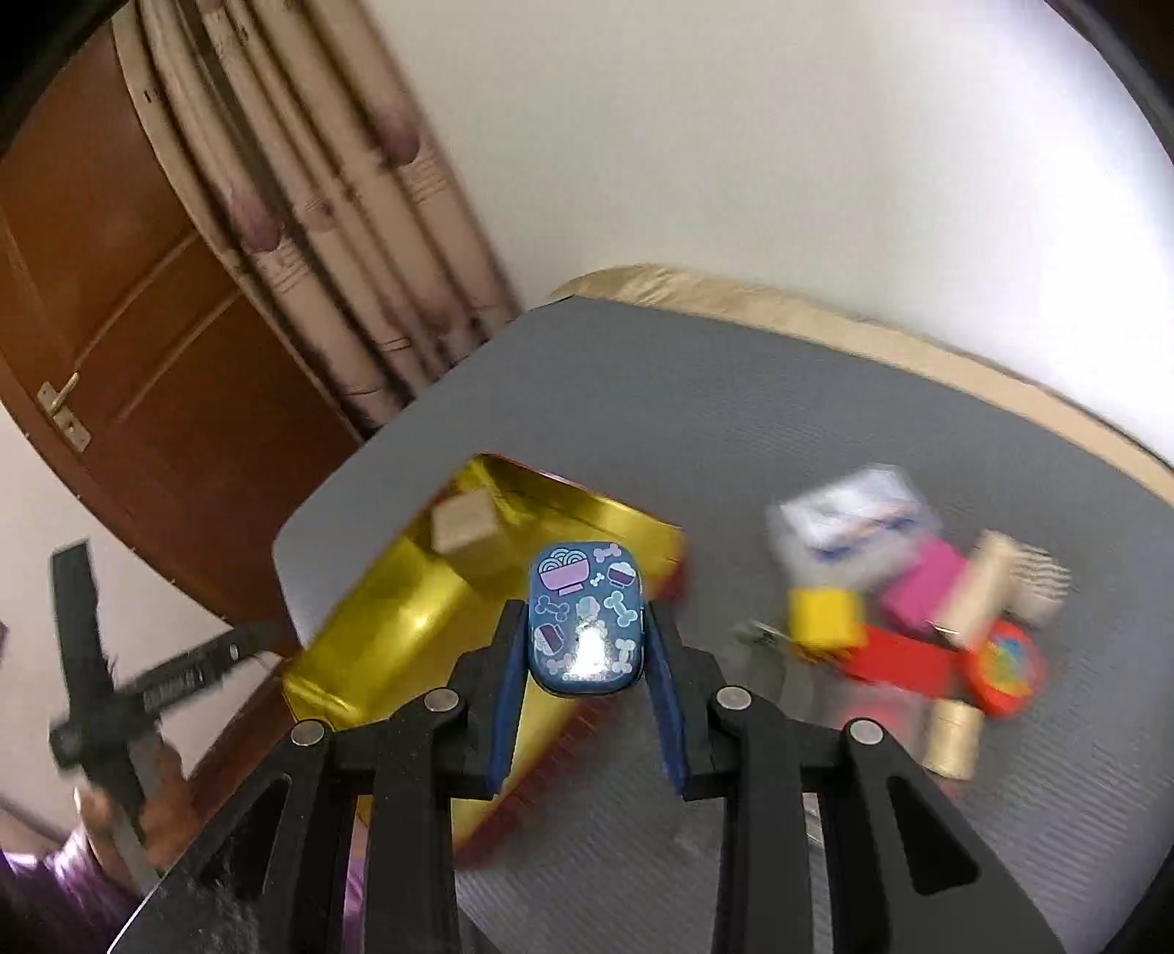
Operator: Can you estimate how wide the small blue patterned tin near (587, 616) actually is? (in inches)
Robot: ~1.1 inches.
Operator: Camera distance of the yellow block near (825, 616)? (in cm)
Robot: ~19.5 centimeters.
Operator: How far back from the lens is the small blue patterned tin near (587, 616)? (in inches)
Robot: ~4.3 inches.
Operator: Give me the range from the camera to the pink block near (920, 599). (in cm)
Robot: ~19.0 centimeters.
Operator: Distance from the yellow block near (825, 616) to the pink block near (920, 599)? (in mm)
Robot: ~63 millimeters.
